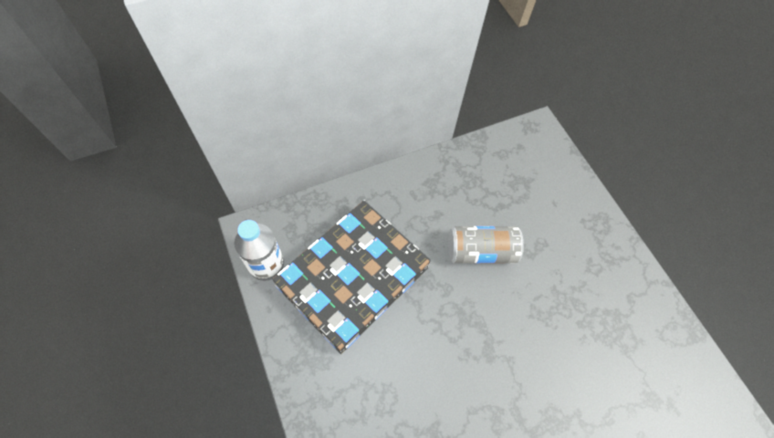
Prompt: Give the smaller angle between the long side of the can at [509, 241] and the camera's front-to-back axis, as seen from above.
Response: 84°

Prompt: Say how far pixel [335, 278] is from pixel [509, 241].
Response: 31 cm

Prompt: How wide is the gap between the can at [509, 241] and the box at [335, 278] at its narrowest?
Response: 4 cm

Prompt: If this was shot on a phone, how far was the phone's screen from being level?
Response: 26°

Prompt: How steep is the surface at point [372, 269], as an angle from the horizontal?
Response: 0°

